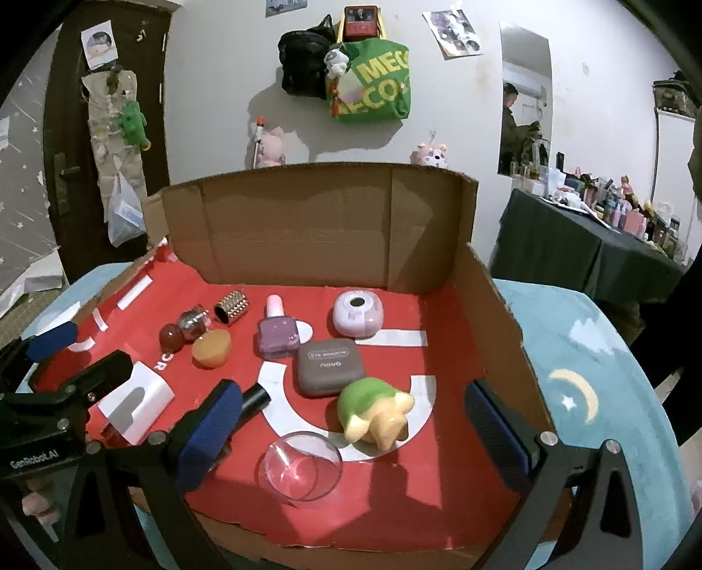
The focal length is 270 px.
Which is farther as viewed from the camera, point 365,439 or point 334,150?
point 334,150

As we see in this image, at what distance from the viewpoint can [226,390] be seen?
93 millimetres

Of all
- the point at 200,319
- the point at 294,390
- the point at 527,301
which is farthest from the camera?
the point at 527,301

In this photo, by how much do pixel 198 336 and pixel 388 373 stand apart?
0.577 feet

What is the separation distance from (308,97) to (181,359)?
1209 mm

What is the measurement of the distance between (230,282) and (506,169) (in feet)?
4.264

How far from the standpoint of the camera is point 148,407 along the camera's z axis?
0.143 meters

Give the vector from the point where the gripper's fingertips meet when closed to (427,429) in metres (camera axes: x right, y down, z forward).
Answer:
(0.049, 0.047, 0.033)

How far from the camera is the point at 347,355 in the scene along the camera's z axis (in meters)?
0.195

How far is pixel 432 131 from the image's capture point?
97.1 cm

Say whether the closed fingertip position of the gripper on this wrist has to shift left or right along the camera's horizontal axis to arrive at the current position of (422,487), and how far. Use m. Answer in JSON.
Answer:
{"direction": "right", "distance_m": 0.040}

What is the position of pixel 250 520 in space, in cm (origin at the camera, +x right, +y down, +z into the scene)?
(-5.7, 12.1, 10.7)

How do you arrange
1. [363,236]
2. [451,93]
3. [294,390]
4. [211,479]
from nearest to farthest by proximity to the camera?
[211,479] < [294,390] < [363,236] < [451,93]

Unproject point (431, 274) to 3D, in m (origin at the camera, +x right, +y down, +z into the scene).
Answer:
(0.084, -0.032, 0.277)

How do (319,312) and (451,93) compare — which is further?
(451,93)

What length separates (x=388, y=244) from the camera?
0.268 m

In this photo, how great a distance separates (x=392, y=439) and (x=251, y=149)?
1356mm

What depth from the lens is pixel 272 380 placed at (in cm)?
19.4

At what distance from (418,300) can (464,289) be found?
0.065 meters

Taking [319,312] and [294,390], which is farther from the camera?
[319,312]

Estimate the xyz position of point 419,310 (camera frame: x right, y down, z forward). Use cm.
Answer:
(6.9, 0.6, 27.0)

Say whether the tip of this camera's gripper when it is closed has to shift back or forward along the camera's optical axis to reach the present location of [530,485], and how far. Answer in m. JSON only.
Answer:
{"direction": "back", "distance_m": 0.083}

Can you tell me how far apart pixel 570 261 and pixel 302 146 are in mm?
1185

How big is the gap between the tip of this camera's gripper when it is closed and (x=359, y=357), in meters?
0.066

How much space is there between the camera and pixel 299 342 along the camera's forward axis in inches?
8.43

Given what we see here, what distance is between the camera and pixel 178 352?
215mm

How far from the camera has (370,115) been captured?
2.873 feet
